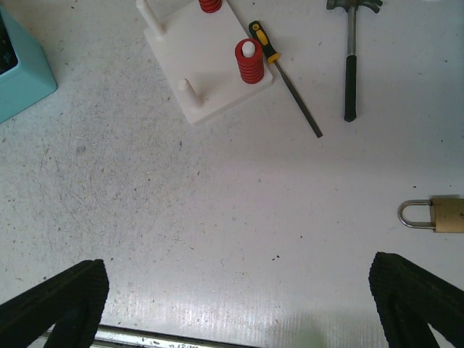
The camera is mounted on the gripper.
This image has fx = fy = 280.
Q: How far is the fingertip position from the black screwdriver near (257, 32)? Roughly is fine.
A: 34 cm
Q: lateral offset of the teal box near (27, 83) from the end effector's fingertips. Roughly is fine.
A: 28 cm to the left
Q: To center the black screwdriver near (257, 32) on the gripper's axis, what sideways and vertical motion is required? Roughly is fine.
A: 3 cm to the right, then 7 cm up
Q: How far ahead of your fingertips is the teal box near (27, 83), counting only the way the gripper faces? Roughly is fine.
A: 31 cm
